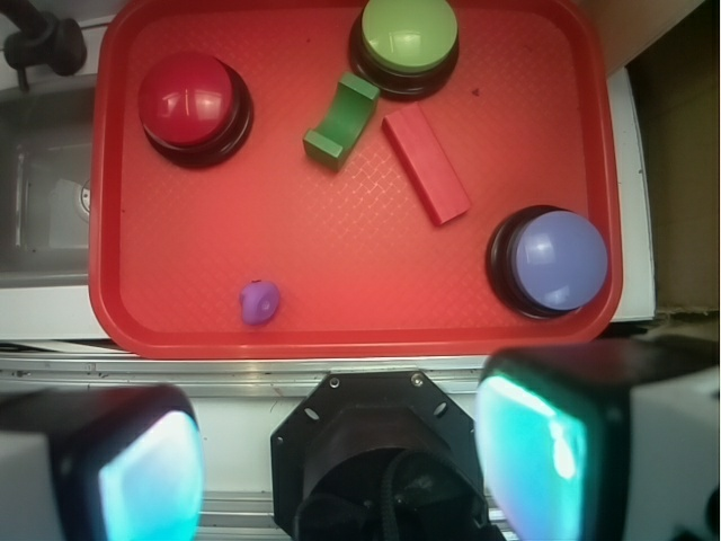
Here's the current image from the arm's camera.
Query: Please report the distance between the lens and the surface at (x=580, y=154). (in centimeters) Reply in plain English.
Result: The depth of the surface at (x=580, y=154) is 30.1cm.
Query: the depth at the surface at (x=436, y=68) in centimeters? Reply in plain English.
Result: Relative to the camera, the surface at (x=436, y=68) sits at a depth of 27.5cm.
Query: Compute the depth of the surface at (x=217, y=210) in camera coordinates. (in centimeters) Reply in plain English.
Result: The estimated depth of the surface at (x=217, y=210) from the camera is 29.2cm.
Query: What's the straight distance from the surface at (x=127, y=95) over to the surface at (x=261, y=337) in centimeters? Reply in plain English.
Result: The real-world distance between the surface at (x=127, y=95) and the surface at (x=261, y=337) is approximately 22.9cm.
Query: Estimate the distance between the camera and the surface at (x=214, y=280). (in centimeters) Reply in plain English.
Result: The surface at (x=214, y=280) lies at roughly 28.9cm from the camera.
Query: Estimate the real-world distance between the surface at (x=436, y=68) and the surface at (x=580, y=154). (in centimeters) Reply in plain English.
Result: Measured in 3D, the distance from the surface at (x=436, y=68) to the surface at (x=580, y=154) is 14.3cm.
